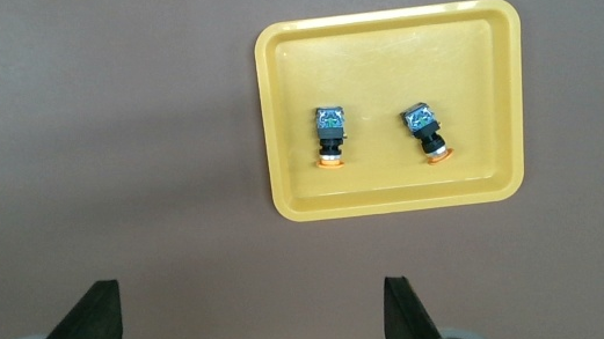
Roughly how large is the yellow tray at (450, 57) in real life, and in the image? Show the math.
True size ≈ 33.1 cm
Edges: (264, 126), (521, 96)
Apparent size = √((521 − 264)² + (126 − 96)²) = 259 px
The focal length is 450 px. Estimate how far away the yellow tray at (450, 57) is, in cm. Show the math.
Depth = focal length × true size ÷ apparent size = 450 × 33.1 ÷ 259 = 57.5 cm
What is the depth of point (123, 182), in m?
0.626
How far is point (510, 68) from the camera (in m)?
0.567
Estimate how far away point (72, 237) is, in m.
0.642
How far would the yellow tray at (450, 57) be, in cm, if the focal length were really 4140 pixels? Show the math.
Depth = focal length × true size ÷ apparent size = 4140 × 33.1 ÷ 259 = 529.1 cm
